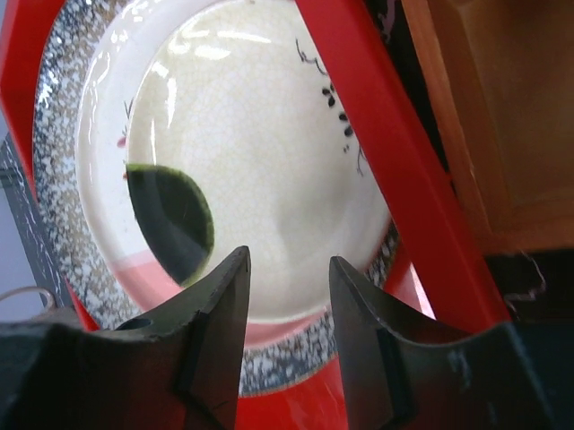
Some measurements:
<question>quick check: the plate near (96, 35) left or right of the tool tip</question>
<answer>It's left for the plate near (96, 35).</answer>
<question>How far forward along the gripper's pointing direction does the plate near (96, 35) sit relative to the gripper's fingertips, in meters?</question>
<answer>Roughly 0.163 meters ahead of the tips.</answer>
